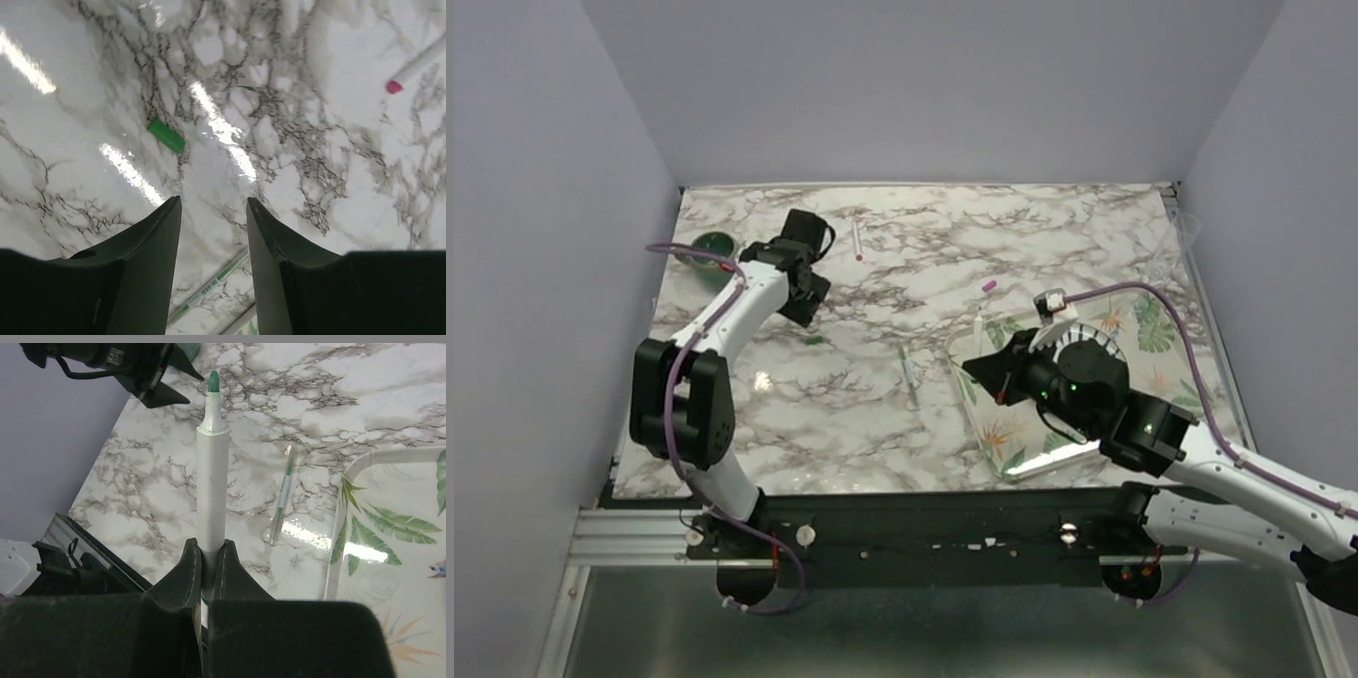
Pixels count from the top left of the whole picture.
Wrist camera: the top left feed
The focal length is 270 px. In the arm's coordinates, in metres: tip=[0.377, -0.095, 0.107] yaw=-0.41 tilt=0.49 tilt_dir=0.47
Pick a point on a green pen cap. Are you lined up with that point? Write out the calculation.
Green pen cap: at (166, 135)
Where the gripper would land: (184, 147)
Gap right in the image ~ -0.013 m
Gap up in the image ~ 0.012 m
Image right, in the arm's axes = (cos(yaw), sin(yaw)) = (cos(-0.41), sin(-0.41)) = (0.917, -0.399)
Image up, in the arm's axes = (-sin(yaw), cos(yaw)) = (0.399, 0.917)
Move = gap right * image right + gap up * image up = -0.013 * (0.917, -0.399) + 0.012 * (0.399, 0.917) = (-0.007, 0.016) m
Goal = tip + move = (0.377, -0.095) + (-0.007, 0.016) = (0.370, -0.079) m
Length of the move = sqrt((-0.007)**2 + 0.016**2) = 0.017 m
Lined up (within 0.02 m)? 0.017 < 0.02, so yes
